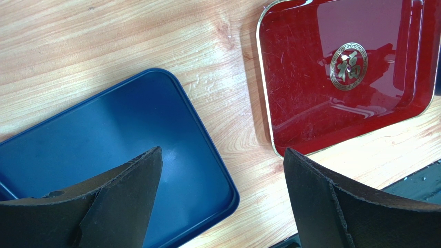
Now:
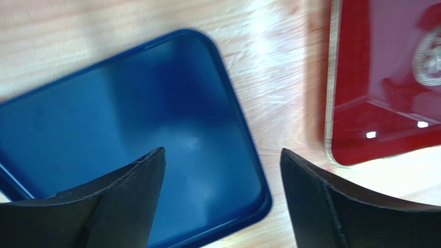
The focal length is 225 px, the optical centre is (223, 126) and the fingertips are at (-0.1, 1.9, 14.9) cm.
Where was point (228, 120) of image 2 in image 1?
[194, 133]
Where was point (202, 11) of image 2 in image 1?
[163, 54]
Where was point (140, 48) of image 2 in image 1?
[119, 85]
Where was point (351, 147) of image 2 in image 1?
[294, 143]
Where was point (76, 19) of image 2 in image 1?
[68, 69]
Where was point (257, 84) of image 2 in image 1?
[213, 103]
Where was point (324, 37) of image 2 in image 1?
[257, 63]
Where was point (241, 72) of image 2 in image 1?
[199, 95]
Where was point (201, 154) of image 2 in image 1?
[177, 163]
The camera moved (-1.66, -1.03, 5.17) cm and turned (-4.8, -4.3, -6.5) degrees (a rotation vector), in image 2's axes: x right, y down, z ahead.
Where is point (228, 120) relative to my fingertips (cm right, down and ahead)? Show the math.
Match in image 1: (194, 133)
Lens distortion: small
With the camera's turn undone = (194, 133) rotated by (4.8, 4.3, 6.5) degrees = (211, 112)
Disparity in x = 211 - 228 = -17 px
Pixels from centre = 211 - 223 = -12 px
Depth = (focal length * move right - pixels from centre * move ahead) / disparity = (225 * (-1.66) - (-12) * 5.17) / (-17) = (-373.5 - (-62.04)) / (-17) = -311.46 / (-17) = 18.3 cm
Right of the camera = (x - centre x) * depth / focal length = (228 - 223) * 18.3 / 225 = 0.4 cm
Down from the camera = (y - centre y) * depth / focal length = (120 - 126) * 18.3 / 225 = -0.5 cm
From the fingertips = (right, down, depth) - fingertips = (0.4, -0.5, 18.3) - (-0.1, 1.9, 14.9) = (0.5, -2.4, 3.4) cm
Between the fingers? no
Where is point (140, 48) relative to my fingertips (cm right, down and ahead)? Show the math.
Match in image 1: (119, 85)
Lens distortion: small
With the camera's turn undone = (119, 85) rotated by (4.8, 4.3, 6.5) degrees = (143, 56)
Disparity in y = 56 - 48 = 8 px, too small to triangulate
Estimated depth: about 15.2 cm
Right of the camera = (x - centre x) * depth / focal length = (140 - 223) * 15.2 / 225 = -5.6 cm
Down from the camera = (y - centre y) * depth / focal length = (48 - 126) * 15.2 / 225 = -5.3 cm
From the fingertips = (right, down, depth) - fingertips = (-5.6, -5.3, 15.2) - (-0.1, 1.9, 14.9) = (-5.5, -7.2, 0.3) cm
Between the fingers? no
